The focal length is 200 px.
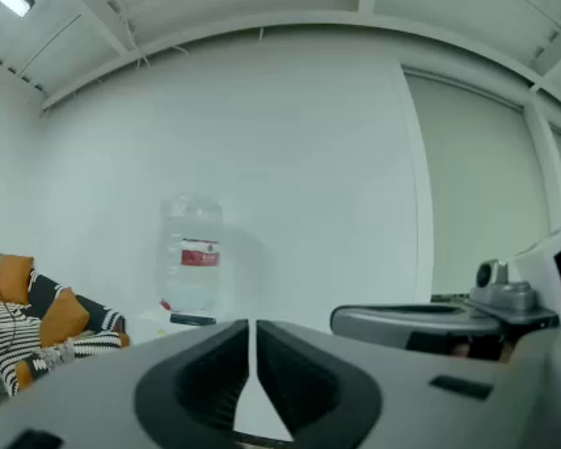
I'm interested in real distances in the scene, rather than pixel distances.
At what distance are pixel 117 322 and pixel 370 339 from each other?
1.414 meters

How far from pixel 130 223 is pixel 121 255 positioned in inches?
8.38

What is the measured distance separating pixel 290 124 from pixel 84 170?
1.685 metres

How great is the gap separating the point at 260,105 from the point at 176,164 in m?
0.622

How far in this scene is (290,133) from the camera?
40.68 inches

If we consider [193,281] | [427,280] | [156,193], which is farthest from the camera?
[156,193]

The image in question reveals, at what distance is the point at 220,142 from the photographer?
106.3 centimetres

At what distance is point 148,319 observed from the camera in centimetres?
60.2

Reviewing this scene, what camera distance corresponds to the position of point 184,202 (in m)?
0.698

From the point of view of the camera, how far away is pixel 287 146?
1.021m

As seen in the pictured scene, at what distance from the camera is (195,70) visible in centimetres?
120.1

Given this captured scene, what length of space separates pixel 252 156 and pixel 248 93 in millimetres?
470

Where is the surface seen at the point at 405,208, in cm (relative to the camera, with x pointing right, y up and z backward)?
(62.9, 8.2, -92.2)

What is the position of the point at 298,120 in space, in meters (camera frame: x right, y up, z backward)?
(0.108, 0.586, -1.043)

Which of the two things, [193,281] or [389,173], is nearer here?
[193,281]

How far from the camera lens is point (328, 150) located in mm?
999

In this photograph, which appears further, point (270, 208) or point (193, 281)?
point (270, 208)

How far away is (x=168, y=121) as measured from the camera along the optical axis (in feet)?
3.731

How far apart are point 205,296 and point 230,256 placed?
0.256 metres

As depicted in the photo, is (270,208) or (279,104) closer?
(270,208)

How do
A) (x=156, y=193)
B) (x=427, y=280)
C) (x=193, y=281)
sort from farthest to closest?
(x=156, y=193) > (x=427, y=280) > (x=193, y=281)

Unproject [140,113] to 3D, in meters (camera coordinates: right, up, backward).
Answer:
(-1.054, 0.868, -1.184)

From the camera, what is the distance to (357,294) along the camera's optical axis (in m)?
0.876
